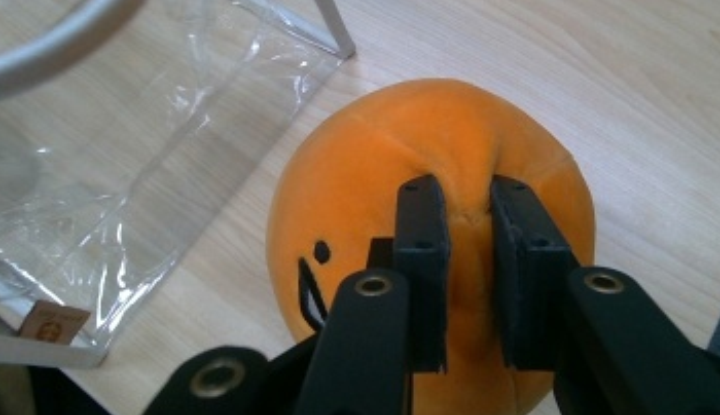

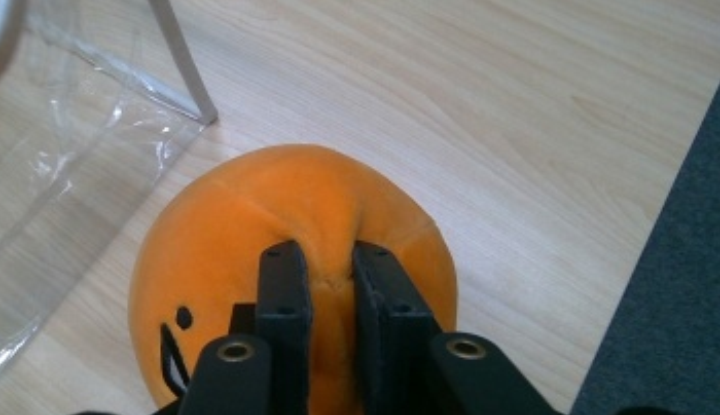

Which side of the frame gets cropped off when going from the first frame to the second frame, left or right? left
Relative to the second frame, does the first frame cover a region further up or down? down
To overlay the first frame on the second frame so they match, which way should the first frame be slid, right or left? left
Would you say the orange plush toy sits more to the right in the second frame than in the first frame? no
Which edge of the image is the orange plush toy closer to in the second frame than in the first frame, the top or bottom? bottom
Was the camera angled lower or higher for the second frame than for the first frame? higher
